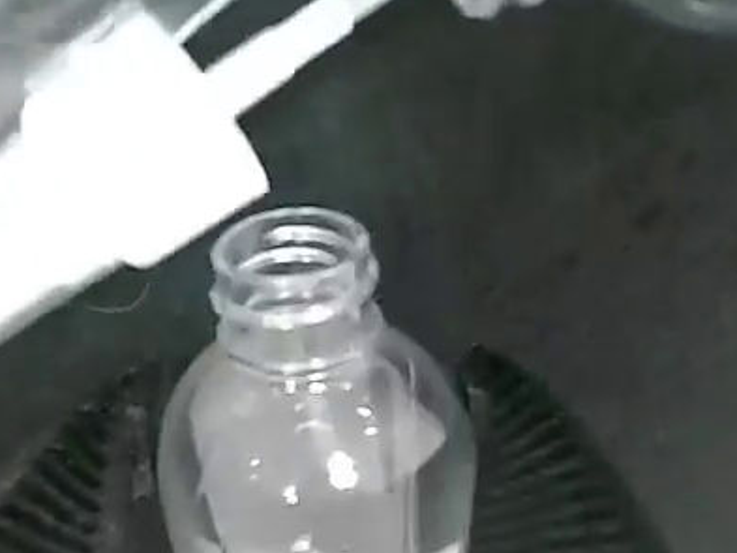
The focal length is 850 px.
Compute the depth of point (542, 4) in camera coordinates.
11.8cm
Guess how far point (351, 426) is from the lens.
10.6cm
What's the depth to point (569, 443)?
11.1cm
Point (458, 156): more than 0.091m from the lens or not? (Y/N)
Y
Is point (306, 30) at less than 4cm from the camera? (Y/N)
N
